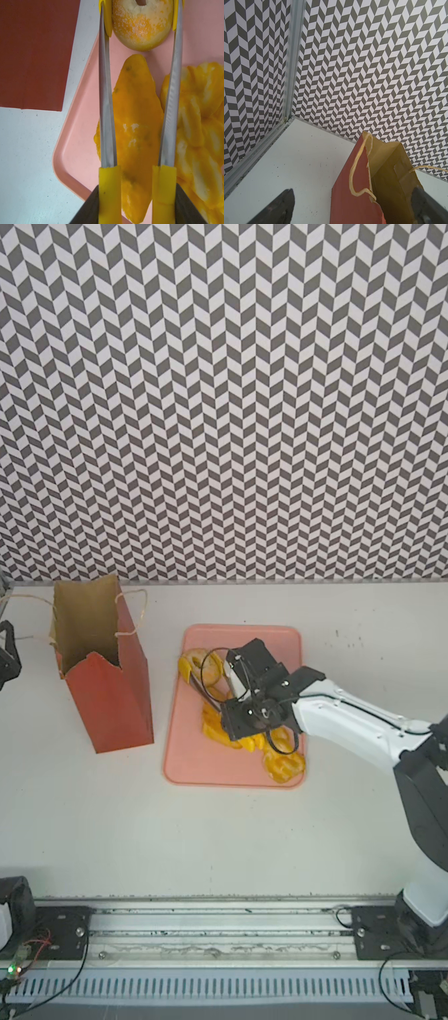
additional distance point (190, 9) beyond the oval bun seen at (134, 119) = 3 cm
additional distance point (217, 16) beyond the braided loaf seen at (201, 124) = 2 cm
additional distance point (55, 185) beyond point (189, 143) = 10 cm
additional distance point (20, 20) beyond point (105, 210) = 7 cm
